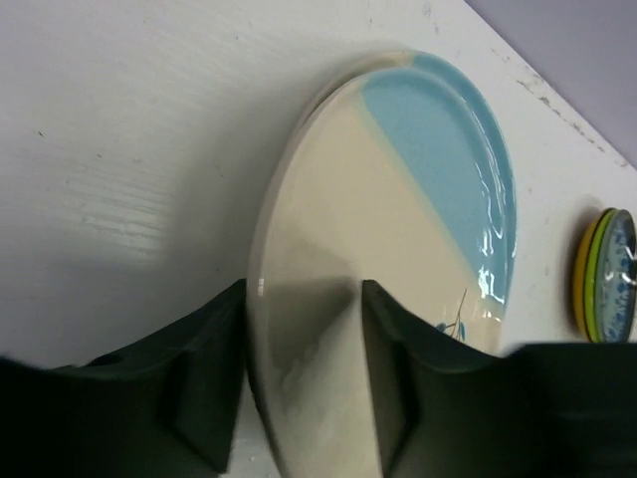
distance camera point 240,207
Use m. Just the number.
0.162
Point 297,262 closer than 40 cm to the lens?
Yes
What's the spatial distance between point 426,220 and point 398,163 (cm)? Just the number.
3.9
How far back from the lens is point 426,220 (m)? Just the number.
0.225
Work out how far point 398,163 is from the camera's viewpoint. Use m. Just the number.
0.209
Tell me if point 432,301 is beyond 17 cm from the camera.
Yes
